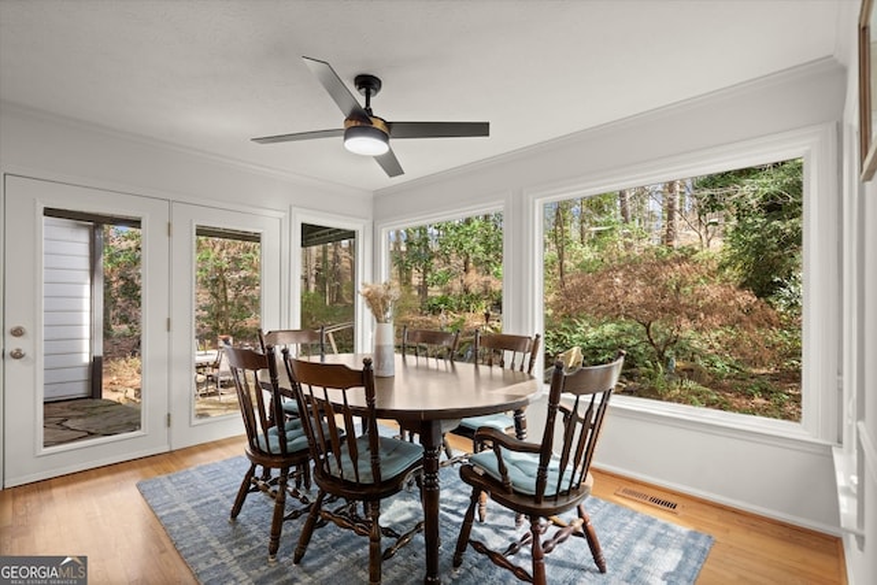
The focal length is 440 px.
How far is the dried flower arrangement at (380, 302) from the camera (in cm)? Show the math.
Edge pixels: (380, 282), (380, 323)
Actual span ~ 22.9 cm
Span in pixels = 323 - 282 = 41 px
Distance from the camera = focal length * actual span / span in pixels = 440 * 22.9 / 41 = 245.8 cm
